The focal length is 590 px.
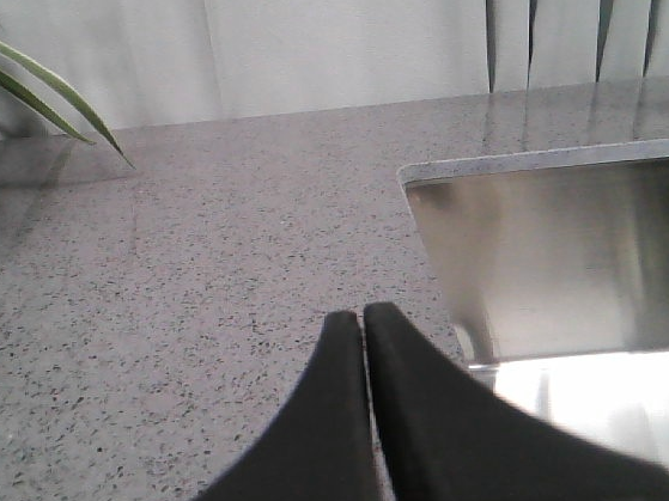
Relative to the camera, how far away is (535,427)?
0.223 ft

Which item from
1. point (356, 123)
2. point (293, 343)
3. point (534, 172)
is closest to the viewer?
point (293, 343)

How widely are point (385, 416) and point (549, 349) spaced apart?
0.511 m

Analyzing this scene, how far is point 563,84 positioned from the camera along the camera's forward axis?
0.601 metres

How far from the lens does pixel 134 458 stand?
234 millimetres

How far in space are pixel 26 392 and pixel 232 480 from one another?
9.73 inches

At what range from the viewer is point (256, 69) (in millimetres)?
587

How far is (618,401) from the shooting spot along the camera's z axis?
51.0 centimetres

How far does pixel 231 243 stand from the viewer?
0.376m

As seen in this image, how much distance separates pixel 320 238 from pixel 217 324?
0.303ft

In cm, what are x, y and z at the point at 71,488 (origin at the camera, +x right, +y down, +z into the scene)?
(-9.9, 9.0, 22.5)

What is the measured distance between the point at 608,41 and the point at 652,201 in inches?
7.42

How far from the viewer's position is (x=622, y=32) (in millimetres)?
578

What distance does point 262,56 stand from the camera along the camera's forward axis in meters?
0.581

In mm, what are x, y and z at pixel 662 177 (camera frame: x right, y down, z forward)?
(261, -59, 479)

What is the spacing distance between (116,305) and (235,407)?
115 mm

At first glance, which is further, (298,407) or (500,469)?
(298,407)

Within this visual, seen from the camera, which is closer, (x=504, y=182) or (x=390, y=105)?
(x=504, y=182)

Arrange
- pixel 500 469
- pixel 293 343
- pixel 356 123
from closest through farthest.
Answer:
1. pixel 500 469
2. pixel 293 343
3. pixel 356 123

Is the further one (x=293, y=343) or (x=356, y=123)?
(x=356, y=123)

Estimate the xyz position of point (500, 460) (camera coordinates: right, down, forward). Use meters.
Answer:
(0.017, 0.021, 0.061)

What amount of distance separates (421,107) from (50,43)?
373 mm

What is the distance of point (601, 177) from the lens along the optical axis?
47.6cm
